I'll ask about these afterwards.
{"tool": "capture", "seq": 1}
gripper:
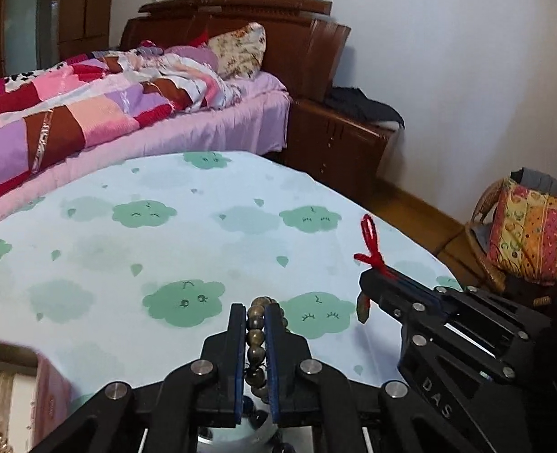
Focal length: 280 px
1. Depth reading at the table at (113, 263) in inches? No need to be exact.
9 inches from the camera.
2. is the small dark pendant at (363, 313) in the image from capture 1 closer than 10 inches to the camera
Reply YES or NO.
YES
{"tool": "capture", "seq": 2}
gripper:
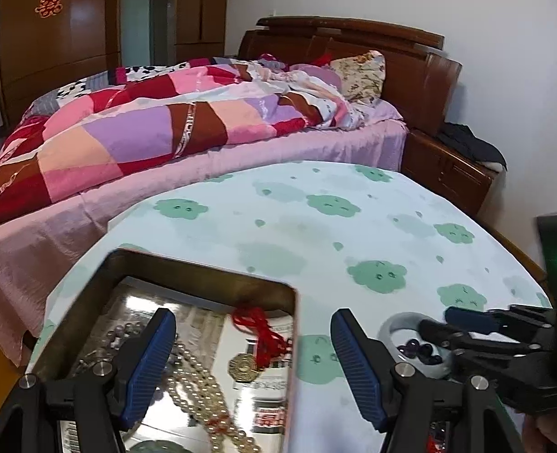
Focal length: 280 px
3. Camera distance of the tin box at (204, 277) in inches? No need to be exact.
Looks like 8 inches.
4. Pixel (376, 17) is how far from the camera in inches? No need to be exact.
Pixel (376, 17) sits about 58 inches away.
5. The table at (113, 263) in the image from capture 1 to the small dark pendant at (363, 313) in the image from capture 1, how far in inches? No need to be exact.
roughly 8 inches
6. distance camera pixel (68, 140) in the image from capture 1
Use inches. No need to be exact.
Maybe 23 inches.
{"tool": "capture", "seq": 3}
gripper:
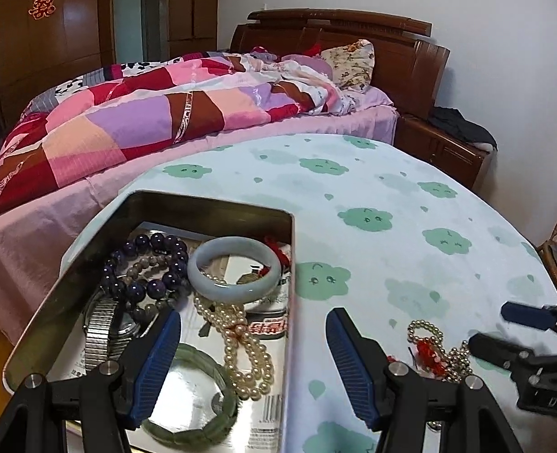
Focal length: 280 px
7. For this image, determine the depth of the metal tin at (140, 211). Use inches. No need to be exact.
Its depth is about 9 inches.
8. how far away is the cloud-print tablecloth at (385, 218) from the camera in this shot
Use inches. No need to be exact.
I'd estimate 12 inches.
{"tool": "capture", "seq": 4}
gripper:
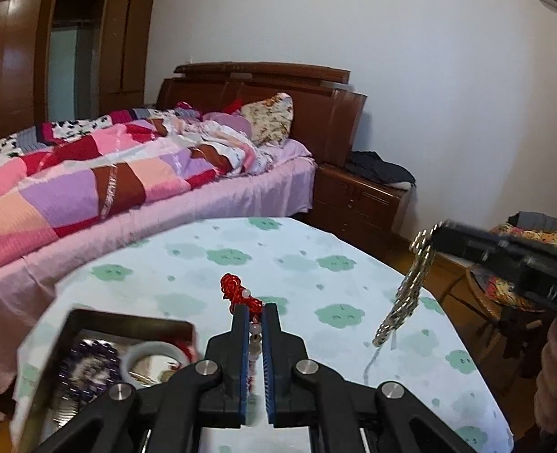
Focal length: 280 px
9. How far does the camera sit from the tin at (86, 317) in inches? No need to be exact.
10 inches from the camera.
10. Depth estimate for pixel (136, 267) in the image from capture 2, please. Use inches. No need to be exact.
Estimated at 8 inches.
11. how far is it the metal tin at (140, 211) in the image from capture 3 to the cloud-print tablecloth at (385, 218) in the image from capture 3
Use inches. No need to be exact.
The distance is about 10 inches.
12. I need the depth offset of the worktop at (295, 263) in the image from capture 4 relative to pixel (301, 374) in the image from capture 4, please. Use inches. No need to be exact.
The gap is 15 inches.
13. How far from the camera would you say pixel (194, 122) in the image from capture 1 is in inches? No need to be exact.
It's about 36 inches away.
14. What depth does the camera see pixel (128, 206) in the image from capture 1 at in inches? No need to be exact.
Around 11 inches.
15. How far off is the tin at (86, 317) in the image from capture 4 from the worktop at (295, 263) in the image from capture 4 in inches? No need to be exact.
It comes to 13 inches.
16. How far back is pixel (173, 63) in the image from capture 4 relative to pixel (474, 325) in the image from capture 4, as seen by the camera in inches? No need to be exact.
That's about 53 inches.
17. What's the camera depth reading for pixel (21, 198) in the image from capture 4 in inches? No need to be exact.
22 inches.
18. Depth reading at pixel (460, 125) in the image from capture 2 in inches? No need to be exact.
About 53 inches.
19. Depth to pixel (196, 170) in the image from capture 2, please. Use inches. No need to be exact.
About 29 inches from the camera.
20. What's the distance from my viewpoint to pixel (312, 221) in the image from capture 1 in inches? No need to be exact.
It's 12 inches away.
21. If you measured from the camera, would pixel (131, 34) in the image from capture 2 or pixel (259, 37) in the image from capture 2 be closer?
pixel (259, 37) in the image from capture 2
